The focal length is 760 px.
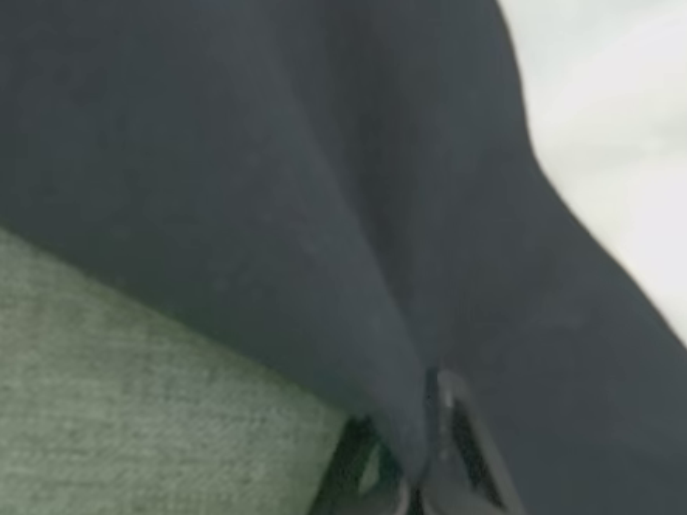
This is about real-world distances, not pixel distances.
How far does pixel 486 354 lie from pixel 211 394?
3.9cm

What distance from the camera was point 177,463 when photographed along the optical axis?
9.0 cm

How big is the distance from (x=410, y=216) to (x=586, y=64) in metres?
0.04

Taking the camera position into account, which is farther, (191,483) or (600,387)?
(600,387)

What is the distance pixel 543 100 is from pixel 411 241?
31 mm

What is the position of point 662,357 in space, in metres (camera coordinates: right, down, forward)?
(0.050, 0.015, 0.115)

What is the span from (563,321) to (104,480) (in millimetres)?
67

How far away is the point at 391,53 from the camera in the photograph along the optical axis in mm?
110

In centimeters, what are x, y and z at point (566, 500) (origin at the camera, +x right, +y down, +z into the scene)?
(3.3, 3.6, 10.8)

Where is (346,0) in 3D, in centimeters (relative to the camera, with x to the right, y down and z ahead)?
(0.1, -3.6, 11.0)

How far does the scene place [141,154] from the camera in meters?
0.10

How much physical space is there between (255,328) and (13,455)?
3.1cm

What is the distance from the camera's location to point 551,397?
0.11 m

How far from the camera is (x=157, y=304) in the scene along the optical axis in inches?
3.71

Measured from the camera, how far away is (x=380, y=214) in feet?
0.35

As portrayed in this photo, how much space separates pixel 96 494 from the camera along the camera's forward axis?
0.288ft

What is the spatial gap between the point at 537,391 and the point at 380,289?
29 millimetres

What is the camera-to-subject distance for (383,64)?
11.0 centimetres

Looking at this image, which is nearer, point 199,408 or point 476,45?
point 199,408

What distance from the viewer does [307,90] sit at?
0.352 feet
